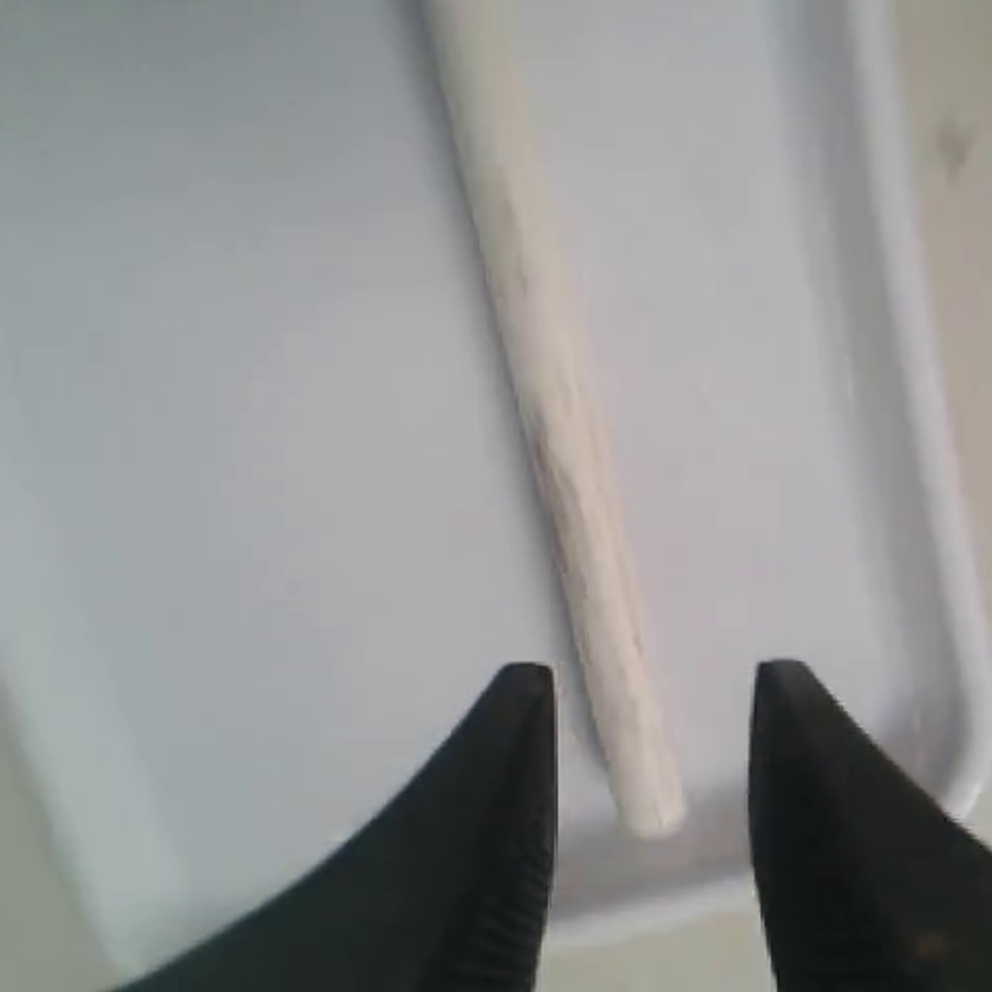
sideways and up-down gripper shift to the stick at x=556, y=414 (centimetres; count right and up as positive)	-1.8, +1.0
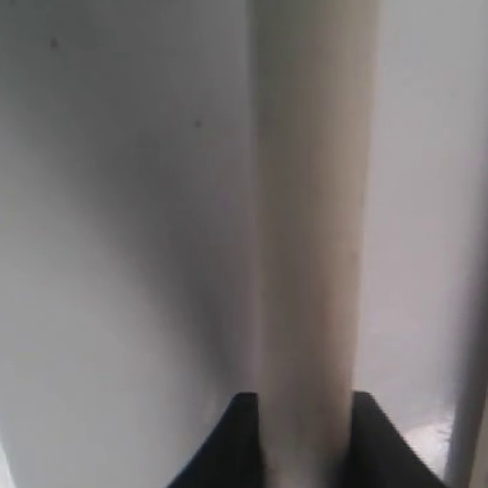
sideways and up-down gripper shift to the tray at x=84, y=242 (centimetres; count right and up as positive)	-3.9, +3.9
